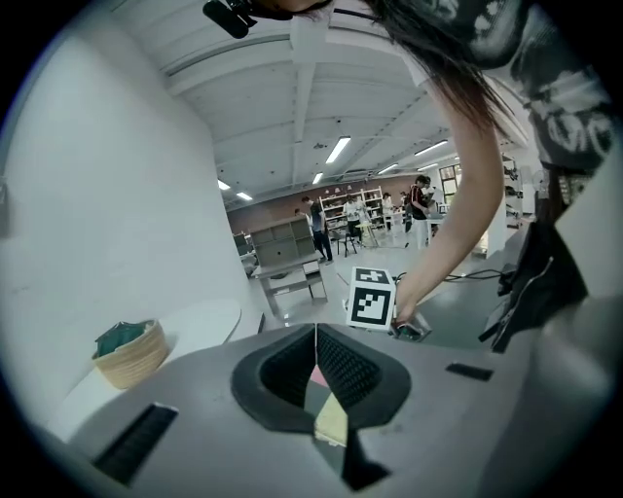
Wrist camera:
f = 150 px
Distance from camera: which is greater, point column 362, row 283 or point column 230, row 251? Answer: Point column 230, row 251
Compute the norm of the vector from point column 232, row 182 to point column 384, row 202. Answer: 4.60 metres
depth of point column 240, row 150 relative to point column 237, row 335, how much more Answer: 1.08 metres
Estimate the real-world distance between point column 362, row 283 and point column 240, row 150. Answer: 3.14 metres
